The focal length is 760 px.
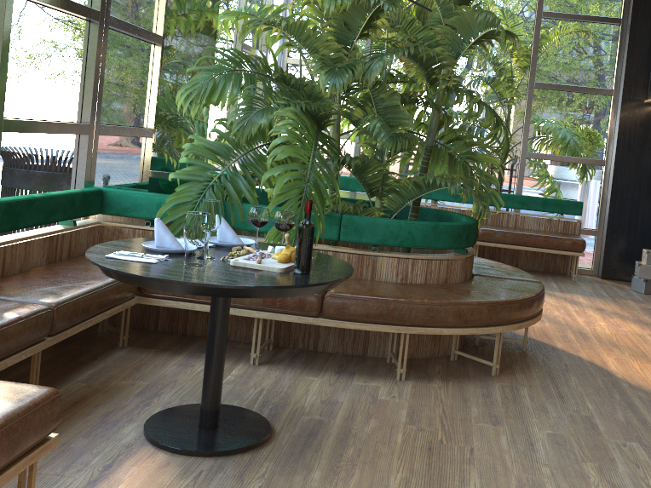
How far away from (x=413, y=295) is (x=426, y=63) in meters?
1.62

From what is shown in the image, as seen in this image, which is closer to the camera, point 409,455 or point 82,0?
point 409,455

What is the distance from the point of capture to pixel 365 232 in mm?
4571

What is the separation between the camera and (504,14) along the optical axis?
27.5ft

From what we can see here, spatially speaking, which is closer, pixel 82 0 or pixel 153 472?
pixel 153 472

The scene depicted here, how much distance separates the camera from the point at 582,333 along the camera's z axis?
5.72m

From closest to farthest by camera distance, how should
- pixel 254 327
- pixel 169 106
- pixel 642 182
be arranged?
pixel 254 327
pixel 169 106
pixel 642 182

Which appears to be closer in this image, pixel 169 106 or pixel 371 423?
pixel 371 423

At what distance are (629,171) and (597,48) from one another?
1.47 metres

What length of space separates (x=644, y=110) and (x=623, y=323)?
3021 millimetres

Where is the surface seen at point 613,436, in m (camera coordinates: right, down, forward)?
(1.41, 0.94, 3.67)

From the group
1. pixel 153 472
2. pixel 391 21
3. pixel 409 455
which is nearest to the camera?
pixel 153 472

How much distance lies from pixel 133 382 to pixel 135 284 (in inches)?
47.7

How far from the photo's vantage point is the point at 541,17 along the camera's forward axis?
8257 mm

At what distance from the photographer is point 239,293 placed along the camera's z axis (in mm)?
2808

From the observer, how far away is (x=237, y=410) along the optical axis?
3607 millimetres

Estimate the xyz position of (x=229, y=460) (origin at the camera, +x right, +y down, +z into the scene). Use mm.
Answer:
(-369, 846, 3142)

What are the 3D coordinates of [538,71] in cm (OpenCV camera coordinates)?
(244, -199, 840)

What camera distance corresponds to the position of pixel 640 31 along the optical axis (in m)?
7.93

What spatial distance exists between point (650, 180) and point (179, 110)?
5.65 m

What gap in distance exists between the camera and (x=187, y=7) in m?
5.06

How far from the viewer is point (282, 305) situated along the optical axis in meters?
4.20

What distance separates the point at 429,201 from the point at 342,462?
19.3 ft
